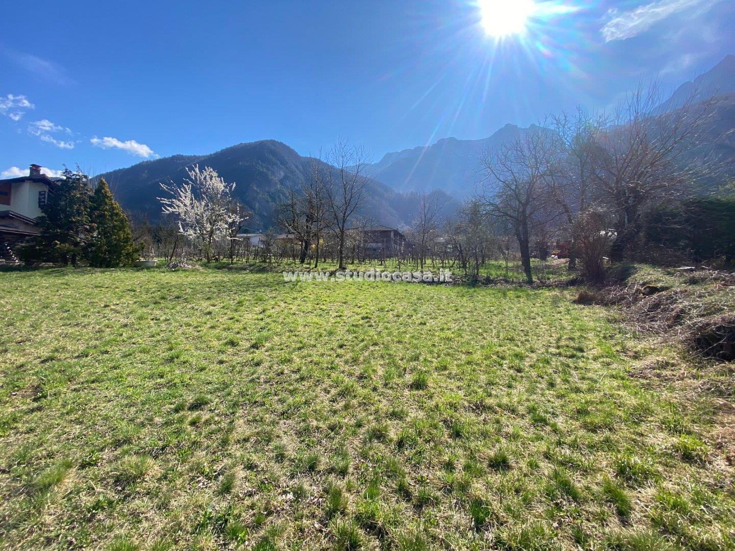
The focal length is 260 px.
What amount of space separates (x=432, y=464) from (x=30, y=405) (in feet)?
16.2

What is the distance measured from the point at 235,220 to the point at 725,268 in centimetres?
3061

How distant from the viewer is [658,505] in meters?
2.03

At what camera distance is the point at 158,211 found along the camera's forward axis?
6506 centimetres

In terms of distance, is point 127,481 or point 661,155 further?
point 661,155

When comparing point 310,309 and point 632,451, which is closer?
point 632,451

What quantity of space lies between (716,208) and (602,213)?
382 cm

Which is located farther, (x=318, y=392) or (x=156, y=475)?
(x=318, y=392)

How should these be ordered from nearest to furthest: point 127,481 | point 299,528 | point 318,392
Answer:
point 299,528 → point 127,481 → point 318,392

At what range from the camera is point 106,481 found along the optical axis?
2.30 metres

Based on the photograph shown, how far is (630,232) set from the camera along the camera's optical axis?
13.0 meters

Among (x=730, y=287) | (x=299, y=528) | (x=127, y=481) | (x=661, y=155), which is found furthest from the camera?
(x=661, y=155)

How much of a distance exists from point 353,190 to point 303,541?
20.7 meters

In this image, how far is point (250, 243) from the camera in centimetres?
2844

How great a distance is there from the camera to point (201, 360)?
461 centimetres

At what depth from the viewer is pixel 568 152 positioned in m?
17.0

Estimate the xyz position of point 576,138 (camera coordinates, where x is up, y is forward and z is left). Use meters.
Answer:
(8.79, 16.73, -13.38)

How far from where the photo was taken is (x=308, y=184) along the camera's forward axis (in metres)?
24.5

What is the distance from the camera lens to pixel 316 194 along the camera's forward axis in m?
21.5

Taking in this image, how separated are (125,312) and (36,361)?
2810 mm

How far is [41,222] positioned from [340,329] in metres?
20.6

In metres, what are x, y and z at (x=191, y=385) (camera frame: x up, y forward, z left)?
(-1.62, 3.83, 2.58)

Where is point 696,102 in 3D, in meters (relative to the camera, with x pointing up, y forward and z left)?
(8.03, 12.12, -15.29)
